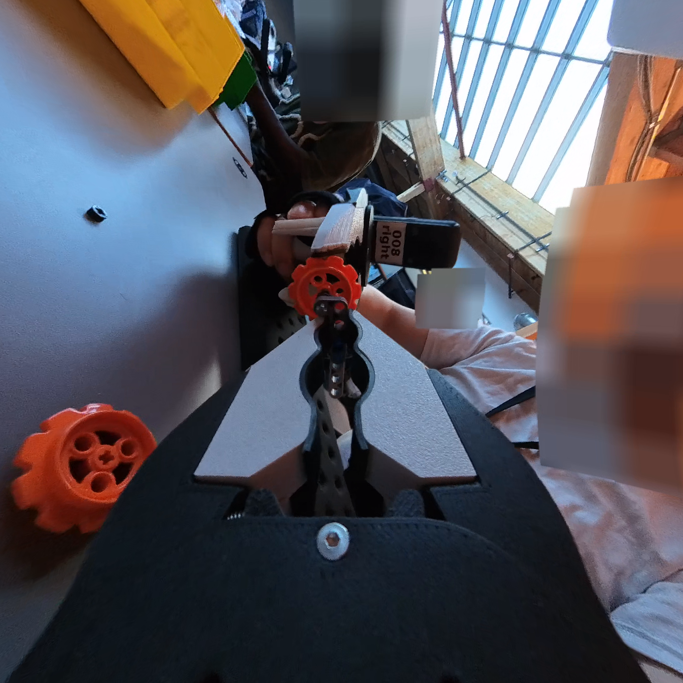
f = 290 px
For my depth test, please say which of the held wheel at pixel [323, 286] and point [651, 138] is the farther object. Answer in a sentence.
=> Point [651, 138] is the more distant one.
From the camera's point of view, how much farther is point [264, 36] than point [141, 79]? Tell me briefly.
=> By about 53.9 centimetres.
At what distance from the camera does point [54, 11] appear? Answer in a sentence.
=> The camera is 21.4 centimetres from point [54, 11].
